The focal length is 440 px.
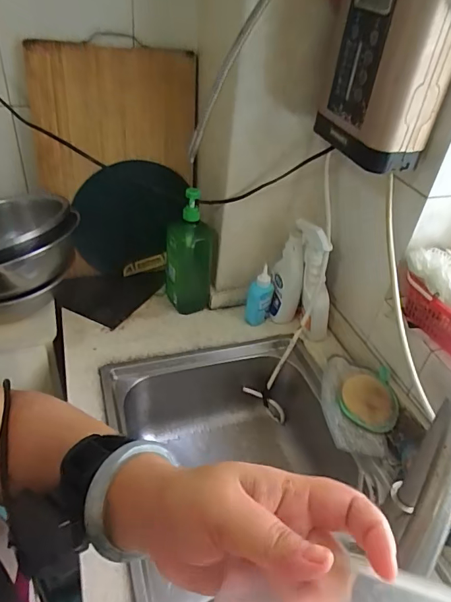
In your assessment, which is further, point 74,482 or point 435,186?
point 435,186

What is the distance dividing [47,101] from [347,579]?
960 millimetres

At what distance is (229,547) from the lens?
0.695ft

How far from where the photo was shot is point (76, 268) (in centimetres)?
105.5

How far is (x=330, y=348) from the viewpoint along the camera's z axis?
3.148 ft

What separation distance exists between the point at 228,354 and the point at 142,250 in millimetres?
335

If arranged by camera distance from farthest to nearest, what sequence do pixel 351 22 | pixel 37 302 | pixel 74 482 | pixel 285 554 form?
pixel 37 302, pixel 351 22, pixel 74 482, pixel 285 554

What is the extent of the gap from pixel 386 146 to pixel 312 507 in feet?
1.84

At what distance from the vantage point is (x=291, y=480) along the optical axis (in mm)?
242

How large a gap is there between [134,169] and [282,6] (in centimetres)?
46.6

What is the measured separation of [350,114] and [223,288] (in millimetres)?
471

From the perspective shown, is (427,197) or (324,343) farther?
(324,343)

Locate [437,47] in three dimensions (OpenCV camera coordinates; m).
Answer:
(0.276, -0.329, 0.567)

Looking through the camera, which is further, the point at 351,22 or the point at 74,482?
the point at 351,22

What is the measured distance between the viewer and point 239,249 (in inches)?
38.05

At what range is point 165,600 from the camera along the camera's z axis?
1.868 feet

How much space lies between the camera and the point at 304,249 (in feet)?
2.99

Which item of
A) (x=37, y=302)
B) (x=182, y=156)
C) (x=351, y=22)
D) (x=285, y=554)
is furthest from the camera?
(x=182, y=156)

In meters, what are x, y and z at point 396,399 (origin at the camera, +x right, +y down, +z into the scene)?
(0.320, 0.183, 0.815)

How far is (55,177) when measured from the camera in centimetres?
93.2

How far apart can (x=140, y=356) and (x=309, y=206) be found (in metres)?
0.46

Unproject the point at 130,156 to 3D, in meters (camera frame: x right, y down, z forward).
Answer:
(-0.215, -0.326, 0.983)

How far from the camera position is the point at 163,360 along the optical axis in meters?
0.89
